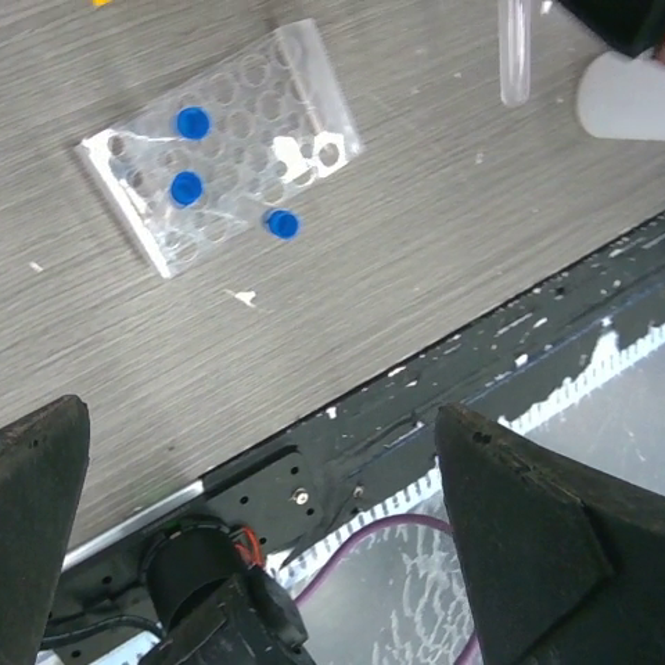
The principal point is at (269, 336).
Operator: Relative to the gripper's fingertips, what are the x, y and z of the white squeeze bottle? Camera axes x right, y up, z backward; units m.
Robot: (0.246, 0.169, -0.236)
